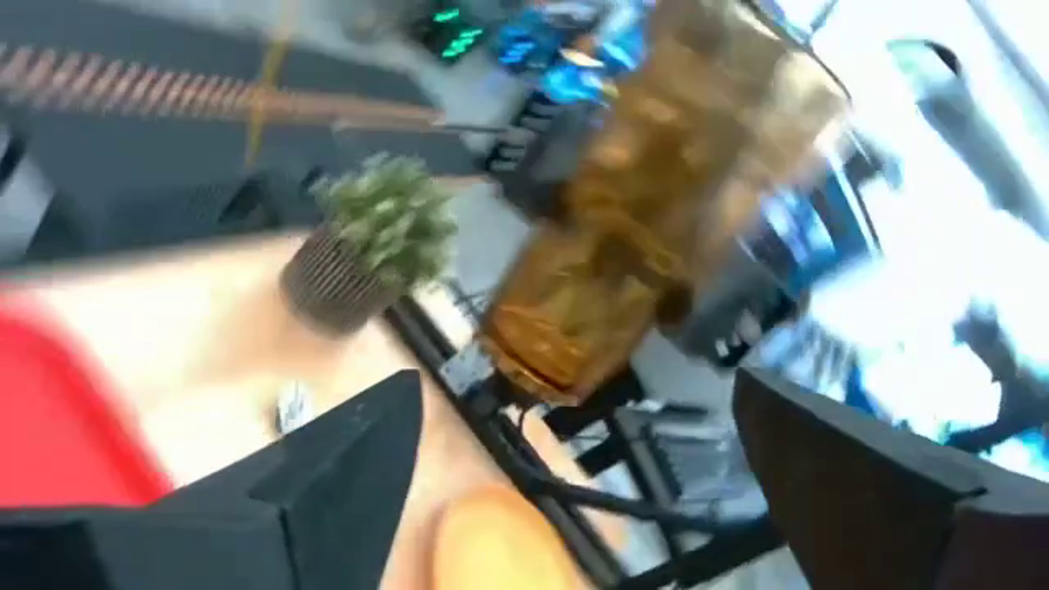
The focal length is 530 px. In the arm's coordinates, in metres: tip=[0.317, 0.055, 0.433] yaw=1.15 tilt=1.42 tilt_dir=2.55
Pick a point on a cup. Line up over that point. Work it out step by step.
Cup: pixel (656, 197)
Spot straight below the gripper: below the picture
Offset right in the picture ≈ 0.024 m
Offset up in the picture ≈ 0.104 m
Picture right, in the arm's axes = (cos(yaw), sin(yaw)) = (cos(1.15), sin(1.15)) = (0.408, 0.913)
Picture up, in the arm's axes = (-sin(yaw), cos(yaw)) = (-0.913, 0.408)
Move = offset right * picture right + offset up * picture up = 0.024 * (0.408, 0.913) + 0.104 * (-0.913, 0.408) = (-0.085, 0.064) m
Goal = tip + move = (0.317, 0.055) + (-0.085, 0.064) = (0.232, 0.119) m
Length of the move = sqrt((-0.085)^2 + 0.064^2) = 0.106 m
Lined up before moving (within 0.02 m)? 0.106 >= 0.02, so no
